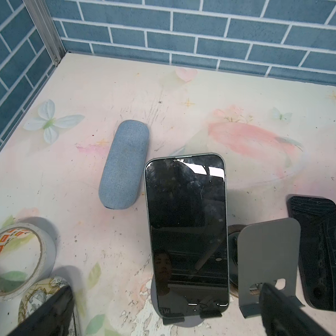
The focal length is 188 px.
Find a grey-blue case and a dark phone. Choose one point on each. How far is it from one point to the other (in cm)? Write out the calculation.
Grey-blue case: at (124, 169), depth ≈ 30.1 cm
Dark phone: at (187, 232), depth ≈ 17.1 cm
Difference in the image plane ≈ 10.5 cm
Depth difference = 30.1 - 17.1 = 13.0 cm
Straight-line distance = sqrt(difference in the image plane^2 + depth difference^2) = sqrt(10.5^2 + 13.0^2) = 16.7 cm
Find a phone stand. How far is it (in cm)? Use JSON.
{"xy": [177, 319], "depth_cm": 18.4}
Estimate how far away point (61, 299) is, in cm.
8.3
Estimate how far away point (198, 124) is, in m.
0.385
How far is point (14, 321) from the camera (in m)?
0.240
